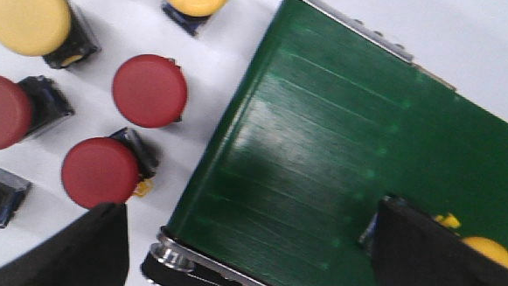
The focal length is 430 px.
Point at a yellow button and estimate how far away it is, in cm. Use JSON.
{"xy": [29, 15], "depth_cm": 21.2}
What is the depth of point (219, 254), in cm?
23.9
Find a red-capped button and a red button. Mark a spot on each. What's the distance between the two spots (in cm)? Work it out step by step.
Red-capped button: at (2, 105), depth ≈ 21.4 cm
Red button: at (149, 87), depth ≈ 22.2 cm
Offset across the image ≈ 7.2 cm
Depth offset = 22.2 - 21.4 = 0.8 cm
Total distance = √(offset across the image² + depth offset²) = √(7.2² + 0.8²) = 7.2 cm
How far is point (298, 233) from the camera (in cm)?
24.5
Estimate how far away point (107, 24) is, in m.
0.291
